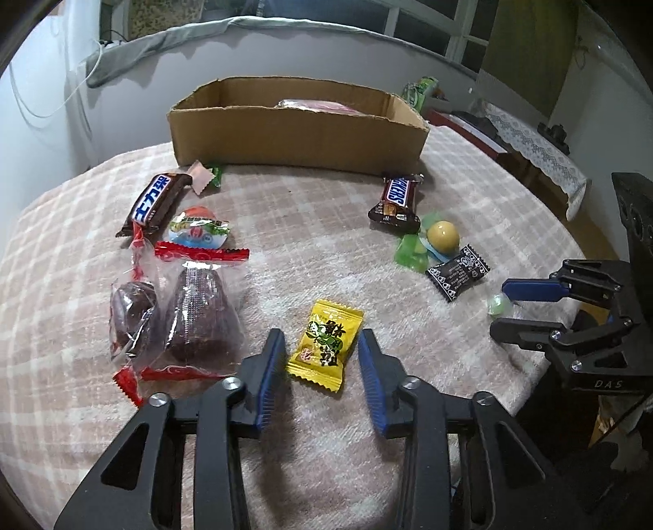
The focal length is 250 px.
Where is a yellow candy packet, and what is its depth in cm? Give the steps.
Pixel: (327, 345)
Edge pixels: (301, 336), (349, 352)
Apparent size = sqrt((349 - 301)**2 + (352 - 336)**2) = 51 px
Real size ~ 2.5 cm
Depth = focal length * real size / apparent size = 250 * 2.5 / 51 = 12.3 cm
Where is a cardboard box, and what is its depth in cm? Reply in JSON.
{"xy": [298, 139], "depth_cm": 20.2}
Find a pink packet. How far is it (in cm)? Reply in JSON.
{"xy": [323, 105], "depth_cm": 24.7}
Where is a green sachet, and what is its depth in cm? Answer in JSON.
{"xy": [216, 173], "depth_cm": 20.4}
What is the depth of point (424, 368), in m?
0.125
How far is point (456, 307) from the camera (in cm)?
15.3
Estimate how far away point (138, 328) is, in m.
0.082
